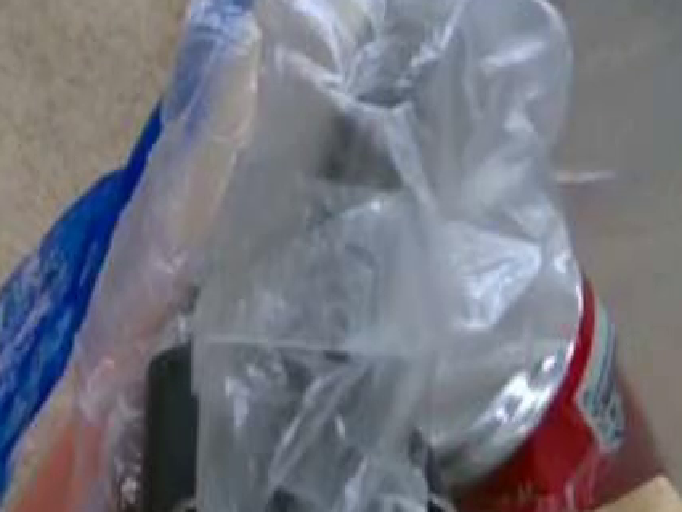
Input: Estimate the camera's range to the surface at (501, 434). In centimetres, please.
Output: Roughly 12.1 cm.
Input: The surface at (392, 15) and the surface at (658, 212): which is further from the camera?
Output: The surface at (658, 212).
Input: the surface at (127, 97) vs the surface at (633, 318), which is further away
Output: The surface at (127, 97).
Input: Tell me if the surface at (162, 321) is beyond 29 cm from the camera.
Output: No.
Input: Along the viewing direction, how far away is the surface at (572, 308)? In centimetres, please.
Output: Roughly 12.6 cm.
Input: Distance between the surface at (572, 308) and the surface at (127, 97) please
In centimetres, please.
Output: Roughly 52.0 cm.
